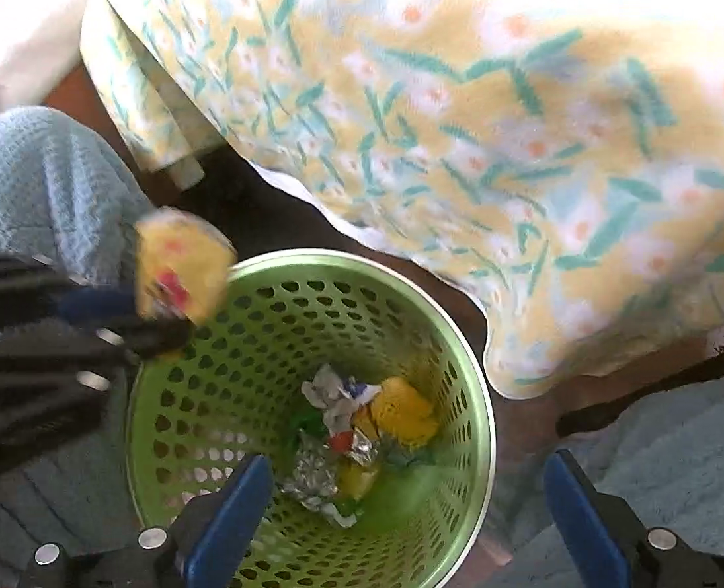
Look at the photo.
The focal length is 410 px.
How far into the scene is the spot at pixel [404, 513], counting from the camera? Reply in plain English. Looking through the camera, the spot at pixel [404, 513] is about 419 mm away.
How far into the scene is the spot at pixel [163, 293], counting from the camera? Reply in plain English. Looking through the camera, the spot at pixel [163, 293] is about 178 mm away.
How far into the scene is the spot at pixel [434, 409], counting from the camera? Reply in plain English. Looking through the camera, the spot at pixel [434, 409] is about 412 mm away.
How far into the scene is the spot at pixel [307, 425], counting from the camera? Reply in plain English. Looking through the camera, the spot at pixel [307, 425] is about 472 mm away.
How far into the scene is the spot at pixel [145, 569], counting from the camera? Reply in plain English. Looking through the camera, the spot at pixel [145, 569] is about 57 mm away.
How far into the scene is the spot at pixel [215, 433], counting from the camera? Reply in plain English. Looking through the camera, the spot at pixel [215, 433] is about 369 mm away.
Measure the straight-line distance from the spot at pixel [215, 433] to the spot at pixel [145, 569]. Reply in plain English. In the real scene, the spot at pixel [215, 433] and the spot at pixel [145, 569] are separated by 339 mm, point to point.
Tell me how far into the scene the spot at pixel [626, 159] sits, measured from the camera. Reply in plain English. In camera coordinates, the spot at pixel [626, 159] has a depth of 87 mm.
